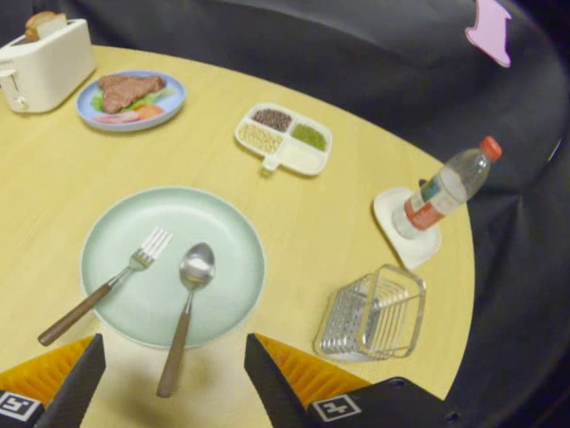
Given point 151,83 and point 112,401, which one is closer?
point 112,401

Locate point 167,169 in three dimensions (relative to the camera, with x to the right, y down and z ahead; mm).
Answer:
(-161, -73, 366)

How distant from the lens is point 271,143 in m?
0.45

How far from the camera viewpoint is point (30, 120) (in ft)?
1.07

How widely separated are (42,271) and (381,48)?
844mm

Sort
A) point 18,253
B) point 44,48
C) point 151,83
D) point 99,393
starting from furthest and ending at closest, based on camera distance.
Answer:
point 151,83 → point 44,48 → point 18,253 → point 99,393

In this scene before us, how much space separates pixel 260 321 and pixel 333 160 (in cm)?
33.0

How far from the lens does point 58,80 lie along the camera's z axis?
320 mm

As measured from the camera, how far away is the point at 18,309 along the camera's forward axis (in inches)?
7.25

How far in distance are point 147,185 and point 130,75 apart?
29.9 centimetres

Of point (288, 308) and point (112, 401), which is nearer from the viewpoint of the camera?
point (112, 401)

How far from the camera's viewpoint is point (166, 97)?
44.4cm

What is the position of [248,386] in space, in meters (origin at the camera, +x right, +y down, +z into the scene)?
(-0.020, 0.202, 0.241)

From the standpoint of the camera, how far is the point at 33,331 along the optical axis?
0.593ft

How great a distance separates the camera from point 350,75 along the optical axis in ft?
2.14

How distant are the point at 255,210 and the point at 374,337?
9.79 inches

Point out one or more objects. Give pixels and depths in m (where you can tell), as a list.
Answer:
- white divided dish (285, 137): 0.468 m
- plastic bottle (446, 191)
- spoon (183, 310): 0.254 m
- pale green plate (223, 245): 0.317 m
- fork (108, 286): 0.219 m
- white toaster (41, 63): 0.257 m

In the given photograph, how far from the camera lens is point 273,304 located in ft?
1.00
